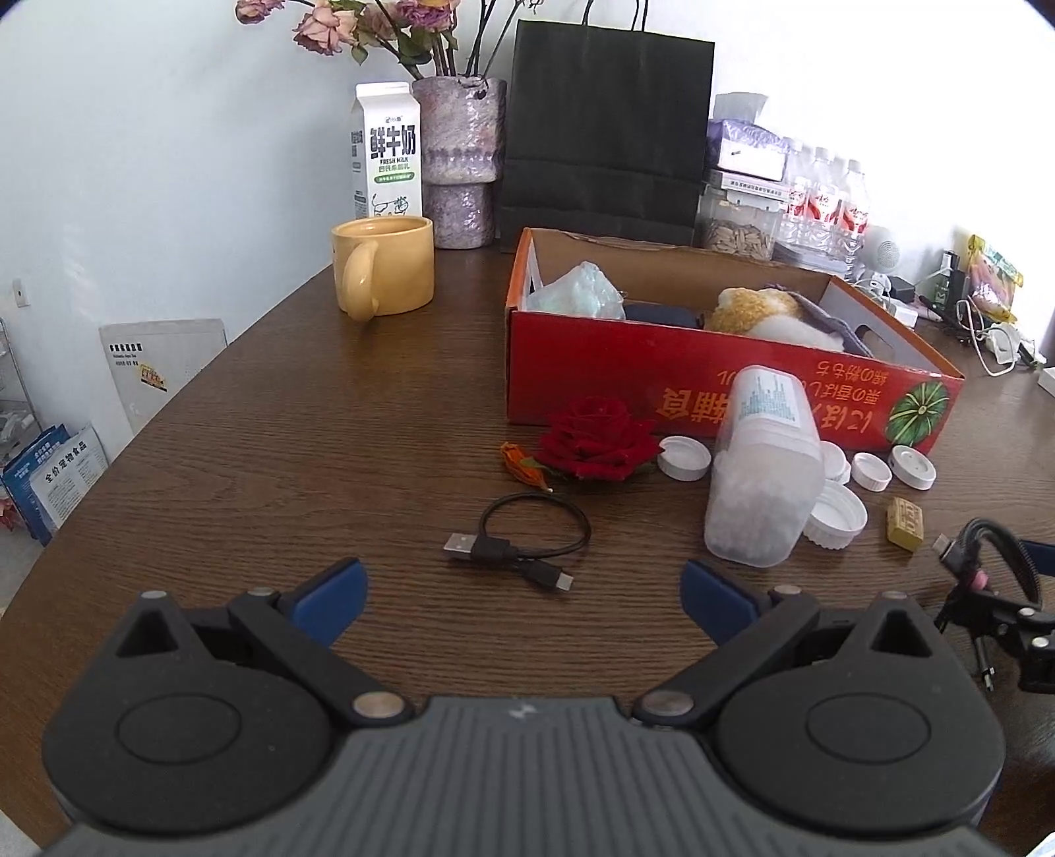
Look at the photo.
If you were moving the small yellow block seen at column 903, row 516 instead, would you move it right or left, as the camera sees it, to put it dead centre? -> left
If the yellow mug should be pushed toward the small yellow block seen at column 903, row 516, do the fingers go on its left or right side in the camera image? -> left
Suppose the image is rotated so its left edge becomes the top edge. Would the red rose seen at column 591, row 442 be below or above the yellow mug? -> below
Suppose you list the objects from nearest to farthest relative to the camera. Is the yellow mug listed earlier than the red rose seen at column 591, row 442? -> no
